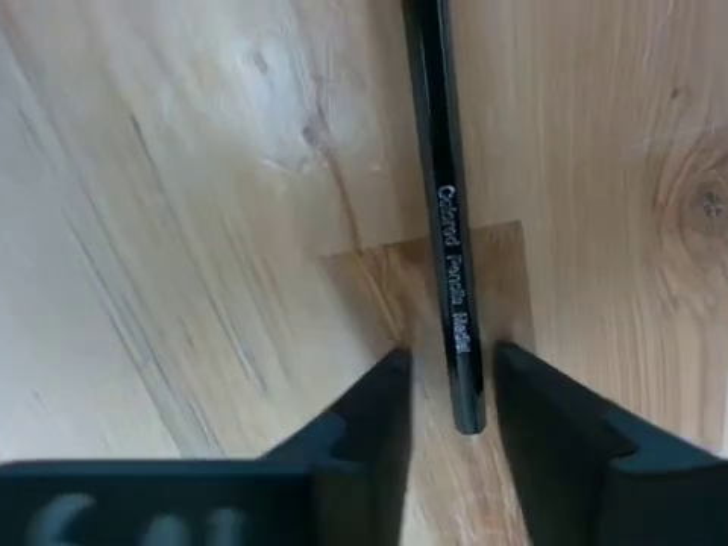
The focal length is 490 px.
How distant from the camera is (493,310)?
102mm

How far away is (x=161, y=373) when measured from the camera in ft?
0.37

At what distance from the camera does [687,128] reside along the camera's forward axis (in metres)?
0.09

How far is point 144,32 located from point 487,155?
0.06 metres

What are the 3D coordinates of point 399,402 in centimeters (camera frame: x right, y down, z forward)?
(0.6, 2.1, 7.8)

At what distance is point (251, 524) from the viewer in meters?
0.04

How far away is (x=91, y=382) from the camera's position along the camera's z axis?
11.4 cm

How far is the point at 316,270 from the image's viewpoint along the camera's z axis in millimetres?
101

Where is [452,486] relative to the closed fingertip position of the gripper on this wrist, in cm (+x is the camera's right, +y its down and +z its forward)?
(0.3, 3.4, 1.3)

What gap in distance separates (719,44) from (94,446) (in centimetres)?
15.5

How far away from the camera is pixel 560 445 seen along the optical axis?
6.8 cm

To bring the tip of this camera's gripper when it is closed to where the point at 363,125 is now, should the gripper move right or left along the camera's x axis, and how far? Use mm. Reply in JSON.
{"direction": "left", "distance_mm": 19}

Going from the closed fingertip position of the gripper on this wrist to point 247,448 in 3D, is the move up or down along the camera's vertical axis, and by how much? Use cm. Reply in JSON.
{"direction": "down", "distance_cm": 2.2}

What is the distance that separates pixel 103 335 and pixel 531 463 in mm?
90

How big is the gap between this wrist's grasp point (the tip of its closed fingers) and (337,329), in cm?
2.6

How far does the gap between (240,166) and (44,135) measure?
0.115 ft

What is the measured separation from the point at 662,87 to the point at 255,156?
7.5 cm

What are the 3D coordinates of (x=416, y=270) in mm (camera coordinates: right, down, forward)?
(11, 0, 100)

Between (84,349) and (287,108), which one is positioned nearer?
(287,108)

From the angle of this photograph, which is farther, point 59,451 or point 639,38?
point 59,451

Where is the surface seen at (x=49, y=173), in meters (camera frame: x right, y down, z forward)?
(-0.058, -0.018, 0.096)

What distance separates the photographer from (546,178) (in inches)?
3.58

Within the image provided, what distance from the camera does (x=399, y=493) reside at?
81 mm

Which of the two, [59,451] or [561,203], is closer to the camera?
[561,203]
